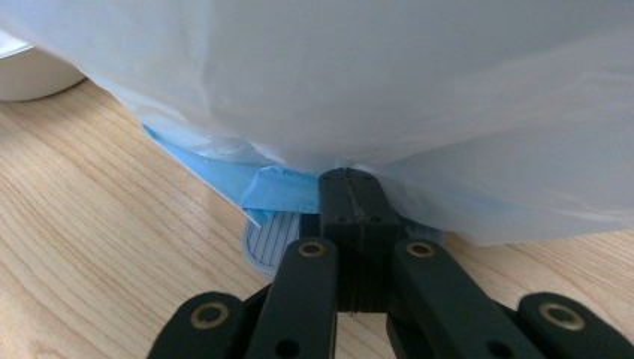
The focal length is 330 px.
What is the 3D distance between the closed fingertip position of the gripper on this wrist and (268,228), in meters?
0.036

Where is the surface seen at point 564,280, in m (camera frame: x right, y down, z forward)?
(0.094, 0.039, 0.123)

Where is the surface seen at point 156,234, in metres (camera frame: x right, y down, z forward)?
(-0.071, 0.024, 0.144)

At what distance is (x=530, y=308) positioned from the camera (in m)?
0.056

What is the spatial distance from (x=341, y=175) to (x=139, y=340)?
0.097 m

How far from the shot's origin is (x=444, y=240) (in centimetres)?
13.2

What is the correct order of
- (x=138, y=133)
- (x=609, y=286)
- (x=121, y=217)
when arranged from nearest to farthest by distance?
(x=609, y=286)
(x=121, y=217)
(x=138, y=133)

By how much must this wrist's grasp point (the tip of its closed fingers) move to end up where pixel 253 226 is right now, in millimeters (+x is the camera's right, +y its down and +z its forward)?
(-36, 14, 26)

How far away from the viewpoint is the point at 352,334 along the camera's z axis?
0.115m

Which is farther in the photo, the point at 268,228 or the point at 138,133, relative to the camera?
the point at 138,133

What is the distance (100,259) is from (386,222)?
128 millimetres

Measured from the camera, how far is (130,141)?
7.05 inches

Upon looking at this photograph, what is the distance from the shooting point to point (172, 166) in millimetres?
167

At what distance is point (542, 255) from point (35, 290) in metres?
0.206

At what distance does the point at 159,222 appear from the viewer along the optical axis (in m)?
0.148

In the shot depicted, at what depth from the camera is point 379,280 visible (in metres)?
0.078

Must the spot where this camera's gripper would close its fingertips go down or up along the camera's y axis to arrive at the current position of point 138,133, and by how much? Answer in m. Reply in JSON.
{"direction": "up", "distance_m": 0.032}

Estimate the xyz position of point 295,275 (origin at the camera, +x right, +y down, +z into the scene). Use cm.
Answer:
(-0.4, 1.8, 6.2)

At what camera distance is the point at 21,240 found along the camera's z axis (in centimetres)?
14.7

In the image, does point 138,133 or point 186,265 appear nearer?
point 186,265

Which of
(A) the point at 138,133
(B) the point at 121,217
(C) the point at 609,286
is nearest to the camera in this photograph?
(C) the point at 609,286

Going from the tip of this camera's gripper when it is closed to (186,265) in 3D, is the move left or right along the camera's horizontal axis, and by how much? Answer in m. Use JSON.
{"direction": "left", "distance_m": 0.063}

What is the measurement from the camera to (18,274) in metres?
0.137

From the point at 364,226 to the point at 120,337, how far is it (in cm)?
10.6

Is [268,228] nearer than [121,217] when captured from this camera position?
Yes

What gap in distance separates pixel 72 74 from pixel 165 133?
147mm

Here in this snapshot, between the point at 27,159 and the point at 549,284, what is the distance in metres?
0.256
